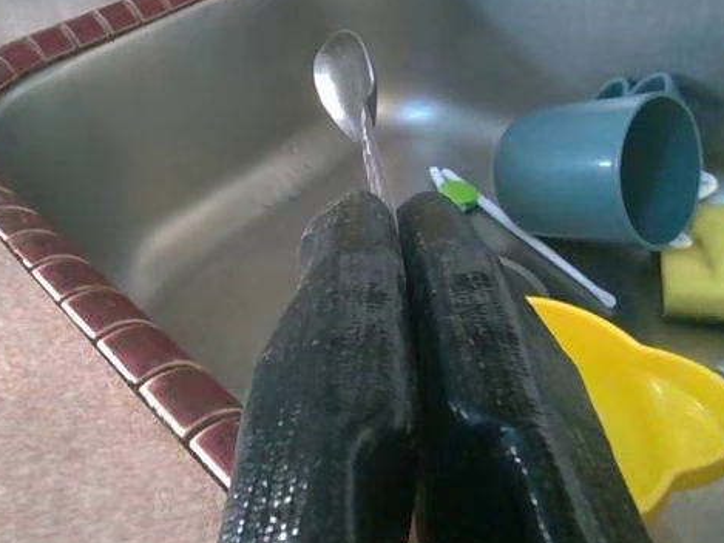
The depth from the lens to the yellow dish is 0.215 meters.
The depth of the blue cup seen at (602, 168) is 0.300 meters.
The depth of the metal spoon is 0.187 meters.
